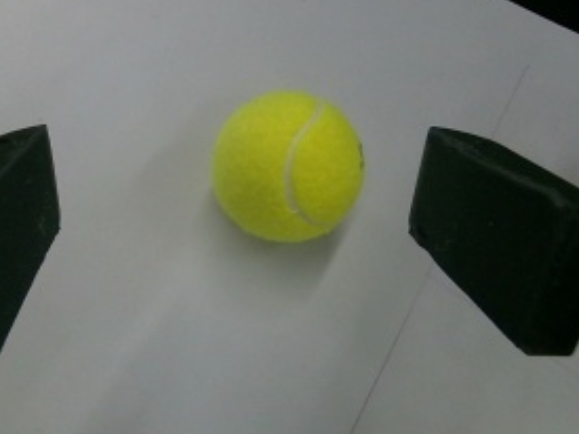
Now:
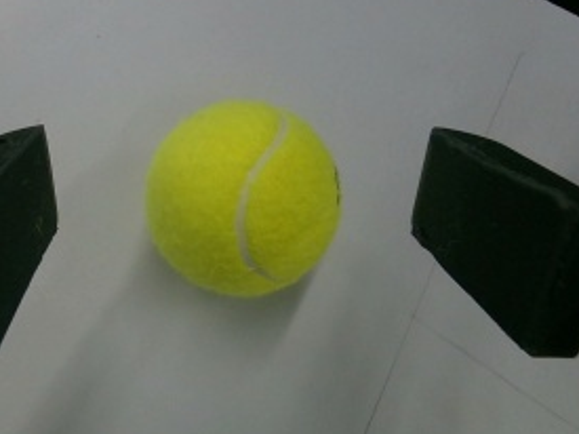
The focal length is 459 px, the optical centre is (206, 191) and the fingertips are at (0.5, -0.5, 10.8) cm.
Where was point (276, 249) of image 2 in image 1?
[314, 195]
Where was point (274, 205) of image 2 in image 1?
[313, 161]
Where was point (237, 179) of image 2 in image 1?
[285, 142]
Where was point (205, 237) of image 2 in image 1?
[260, 185]
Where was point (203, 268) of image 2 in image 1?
[257, 211]
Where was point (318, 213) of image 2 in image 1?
[346, 171]
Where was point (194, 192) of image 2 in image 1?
[252, 152]
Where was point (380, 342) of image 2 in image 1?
[399, 292]
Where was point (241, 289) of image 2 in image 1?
[286, 230]
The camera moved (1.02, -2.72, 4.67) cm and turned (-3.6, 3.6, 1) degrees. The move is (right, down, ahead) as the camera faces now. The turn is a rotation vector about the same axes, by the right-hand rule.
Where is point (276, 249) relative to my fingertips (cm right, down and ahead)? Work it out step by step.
Match in image 1: (314, 195)
Lens distortion: small
Corrected for the turn = (314, 195) rotated by (3.6, -3.6, -1) degrees = (284, 165)
Parallax in y = 165 - 249 = -84 px
Pixels from centre = 165 - 191 = -26 px
Depth = (focal length × move down - pixels from centre × move ahead) / parallax = (459 × (-2.72) - (-26) × 4.67) / (-84) = (-1248.48 - (-121.42)) / (-84) = -1127.06 / (-84) = 13.4 cm
Right of the camera = (x - centre x) × depth / focal length = (276 - 206) × 13.4 / 459 = 2.0 cm
Down from the camera = (y - centre y) × depth / focal length = (249 - 191) × 13.4 / 459 = 1.7 cm
From the fingertips = (right, down, depth) - fingertips = (2.0, 1.7, 13.4) - (0.5, -0.5, 10.8) = (1.5, 2.2, 2.6) cm
Between the fingers? no
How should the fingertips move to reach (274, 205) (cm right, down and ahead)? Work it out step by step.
Match in image 1: (313, 161)
Lens distortion: small
Corrected for the turn = (313, 161) rotated by (3.6, -3.6, -1) degrees = (283, 131)
Parallax in y = 131 - 205 = -74 px
Pixels from centre = 131 - 191 = -60 px
Depth = (focal length × move down - pixels from centre × move ahead) / parallax = (459 × (-2.72) - (-60) × 4.67) / (-74) = (-1248.48 - (-280.2)) / (-74) = -968.28 / (-74) = 13.1 cm
Right of the camera = (x - centre x) × depth / focal length = (274 - 206) × 13.1 / 459 = 1.9 cm
Down from the camera = (y - centre y) × depth / focal length = (205 - 191) × 13.1 / 459 = 0.4 cm
From the fingertips = (right, down, depth) - fingertips = (1.9, 0.4, 13.1) - (0.5, -0.5, 10.8) = (1.4, 0.9, 2.3) cm
Between the fingers? no
